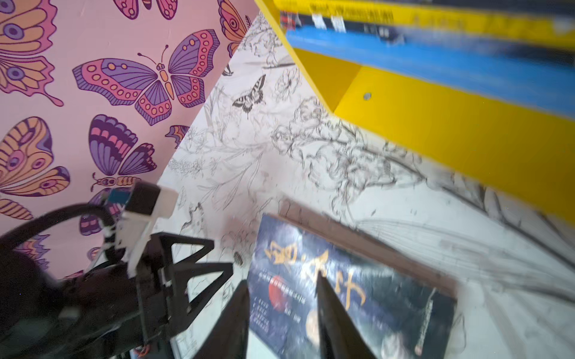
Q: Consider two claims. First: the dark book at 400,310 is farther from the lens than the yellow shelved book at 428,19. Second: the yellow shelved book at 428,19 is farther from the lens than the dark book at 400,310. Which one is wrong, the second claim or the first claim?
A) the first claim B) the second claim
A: B)
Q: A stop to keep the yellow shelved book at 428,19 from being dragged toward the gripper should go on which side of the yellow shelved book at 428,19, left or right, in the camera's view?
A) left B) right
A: A)
